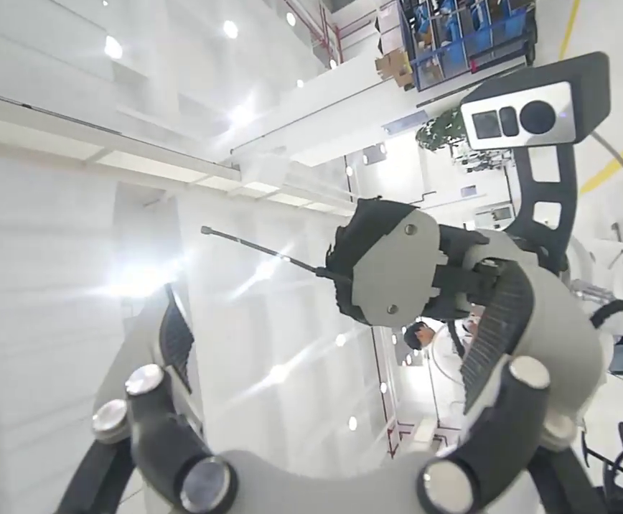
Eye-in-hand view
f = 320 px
What depth would a depth sensor at the camera report for the spot at <214, 23>? Round it. Use a full sentence.
Answer:
The depth of the spot at <214, 23> is 18 feet.
Tell me how far into the scene the spot at <158, 272> sits, measured from the camera. Round it. Use a full sentence.
Answer:
From where the picture was taken, the spot at <158, 272> is about 16 feet away.
how far past the spot at <27, 310> is the spot at <338, 97>, depth-wise
Round it. Use a full sentence.
Answer:
The spot at <338, 97> is more remote from the camera than the spot at <27, 310> by 5 feet.
